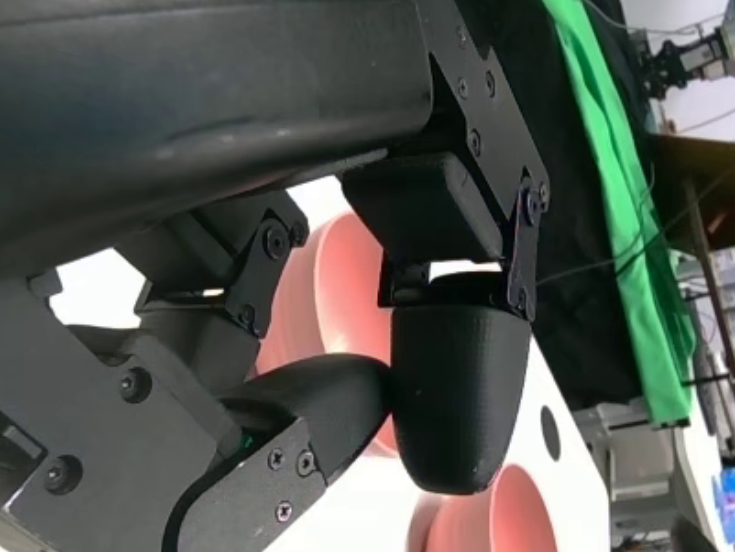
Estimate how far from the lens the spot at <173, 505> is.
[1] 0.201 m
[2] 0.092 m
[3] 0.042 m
2
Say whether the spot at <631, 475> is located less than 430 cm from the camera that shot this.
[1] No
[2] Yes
2
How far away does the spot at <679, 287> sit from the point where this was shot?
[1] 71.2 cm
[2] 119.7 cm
2
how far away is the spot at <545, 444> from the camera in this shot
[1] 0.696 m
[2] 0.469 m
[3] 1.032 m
1
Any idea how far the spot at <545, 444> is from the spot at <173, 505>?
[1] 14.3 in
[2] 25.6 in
2
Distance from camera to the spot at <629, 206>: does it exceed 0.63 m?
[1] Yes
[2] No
1
